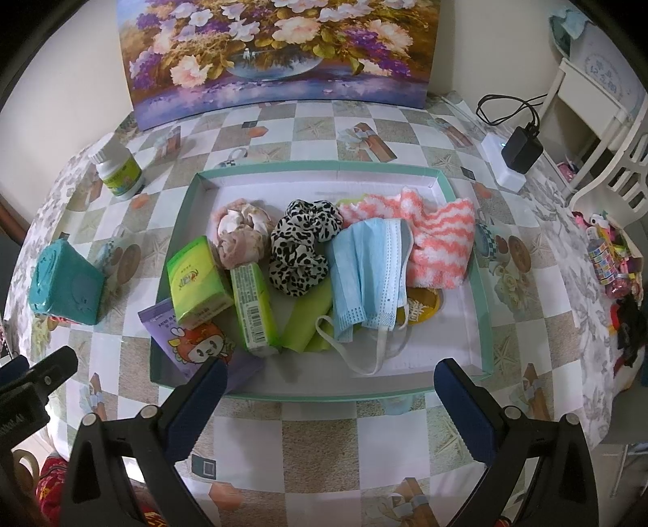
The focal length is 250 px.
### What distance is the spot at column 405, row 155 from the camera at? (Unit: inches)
about 11.6in

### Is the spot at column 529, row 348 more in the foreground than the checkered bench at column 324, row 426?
no

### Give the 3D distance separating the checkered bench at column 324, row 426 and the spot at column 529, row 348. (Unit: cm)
about 23.5cm

